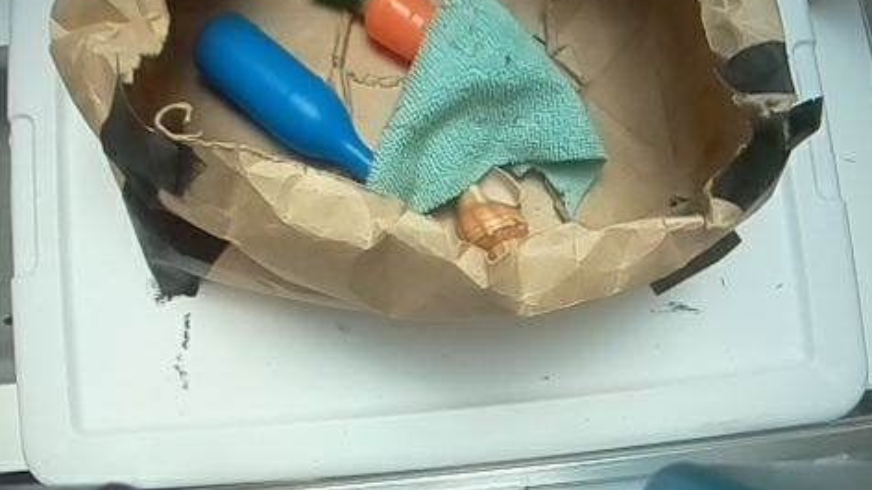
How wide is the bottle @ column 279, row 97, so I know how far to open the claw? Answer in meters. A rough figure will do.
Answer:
I'd estimate 0.03 m.
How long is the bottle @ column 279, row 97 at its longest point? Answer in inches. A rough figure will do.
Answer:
My estimate is 4 in.
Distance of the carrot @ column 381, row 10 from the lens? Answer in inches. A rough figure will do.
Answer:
It's about 12 in away.
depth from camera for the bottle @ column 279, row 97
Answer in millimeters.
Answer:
The camera is 280 mm from the bottle @ column 279, row 97.
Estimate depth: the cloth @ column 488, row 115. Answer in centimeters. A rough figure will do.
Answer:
Somewhere near 28 cm.
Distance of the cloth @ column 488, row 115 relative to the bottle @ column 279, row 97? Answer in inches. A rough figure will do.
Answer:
I get 4 in.
